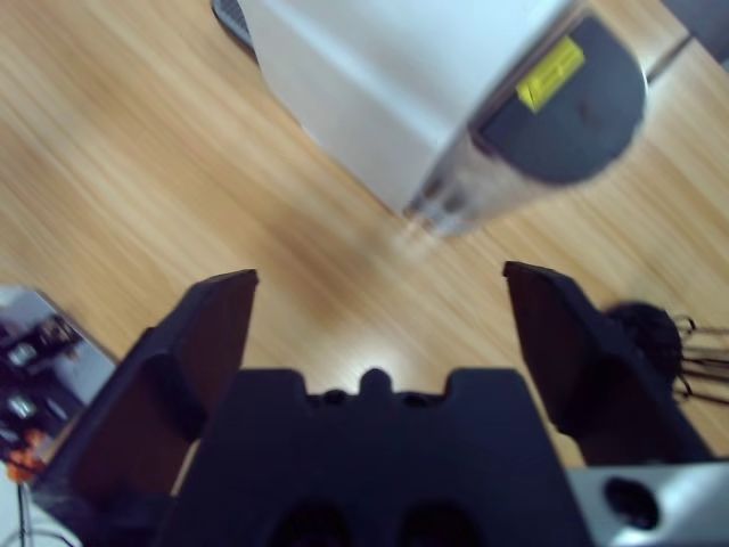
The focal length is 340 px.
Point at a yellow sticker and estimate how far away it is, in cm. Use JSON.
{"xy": [555, 68], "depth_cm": 17.3}
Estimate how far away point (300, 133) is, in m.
0.33
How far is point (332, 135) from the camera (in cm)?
28.7
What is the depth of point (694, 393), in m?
0.36
